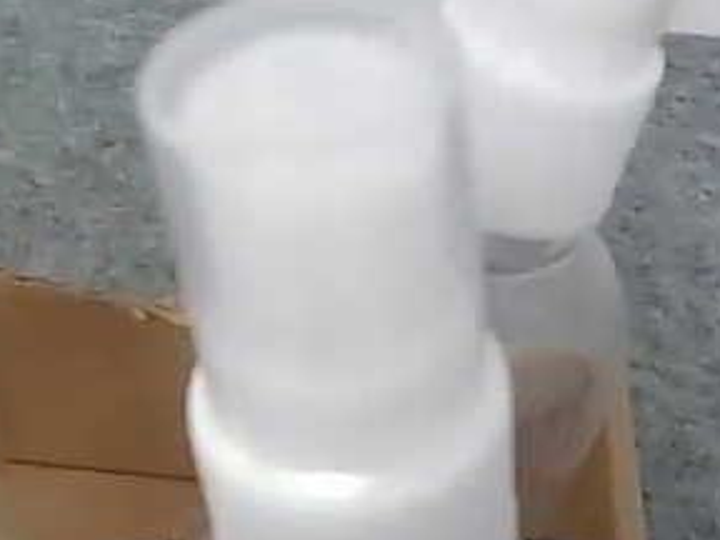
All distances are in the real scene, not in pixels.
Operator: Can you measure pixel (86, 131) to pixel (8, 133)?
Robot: 20 millimeters or so.
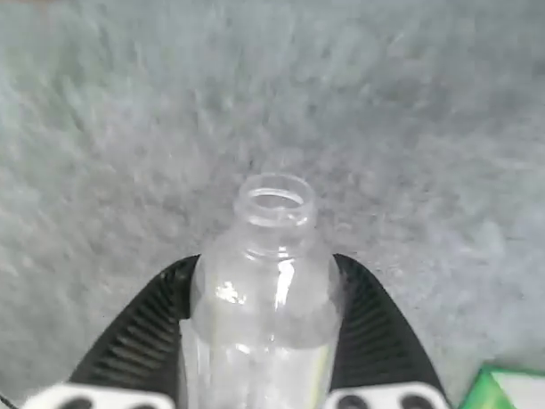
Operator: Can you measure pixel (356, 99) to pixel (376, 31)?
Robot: 27 millimeters or so.
